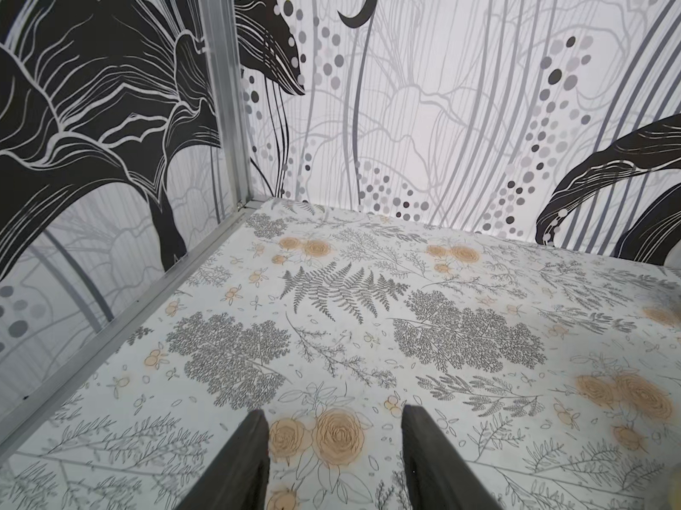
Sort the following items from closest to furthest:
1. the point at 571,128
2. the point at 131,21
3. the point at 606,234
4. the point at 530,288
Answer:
the point at 131,21
the point at 530,288
the point at 571,128
the point at 606,234

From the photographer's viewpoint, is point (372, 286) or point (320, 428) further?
point (372, 286)

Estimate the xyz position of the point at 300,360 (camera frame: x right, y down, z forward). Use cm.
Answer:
(-3.8, 9.3, 27.0)

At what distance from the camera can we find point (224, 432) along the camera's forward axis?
216mm

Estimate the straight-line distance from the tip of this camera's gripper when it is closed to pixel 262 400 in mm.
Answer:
167

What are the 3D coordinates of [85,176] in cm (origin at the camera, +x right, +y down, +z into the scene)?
(-26.0, -7.5, 28.6)

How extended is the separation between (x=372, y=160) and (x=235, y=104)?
0.246 m

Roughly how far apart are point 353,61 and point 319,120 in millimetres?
95

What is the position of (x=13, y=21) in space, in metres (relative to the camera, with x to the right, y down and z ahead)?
(-0.251, -0.168, 0.215)

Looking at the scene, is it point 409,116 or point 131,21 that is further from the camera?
point 409,116

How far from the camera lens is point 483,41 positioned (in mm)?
382

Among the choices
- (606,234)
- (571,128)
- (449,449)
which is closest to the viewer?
(449,449)

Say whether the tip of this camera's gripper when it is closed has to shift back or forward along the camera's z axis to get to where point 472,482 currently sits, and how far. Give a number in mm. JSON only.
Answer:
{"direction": "back", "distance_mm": 31}

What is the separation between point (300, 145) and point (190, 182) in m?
0.190

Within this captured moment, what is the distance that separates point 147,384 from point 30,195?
0.187m

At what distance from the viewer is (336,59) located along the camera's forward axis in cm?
42.7

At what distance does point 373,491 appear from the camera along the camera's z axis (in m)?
0.197

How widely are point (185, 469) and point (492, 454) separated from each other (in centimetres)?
22.4

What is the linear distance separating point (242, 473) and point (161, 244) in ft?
1.354

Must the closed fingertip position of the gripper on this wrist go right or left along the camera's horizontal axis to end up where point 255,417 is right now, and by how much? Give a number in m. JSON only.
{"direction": "left", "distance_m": 0.023}

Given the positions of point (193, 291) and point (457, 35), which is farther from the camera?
point (457, 35)

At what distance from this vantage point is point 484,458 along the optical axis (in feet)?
0.717

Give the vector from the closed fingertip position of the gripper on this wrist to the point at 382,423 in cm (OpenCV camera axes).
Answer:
(3.6, 7.6, 13.7)

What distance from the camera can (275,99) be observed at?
473 mm

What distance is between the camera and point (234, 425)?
0.221 m

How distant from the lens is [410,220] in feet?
1.730

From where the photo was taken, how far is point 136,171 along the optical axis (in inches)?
13.49
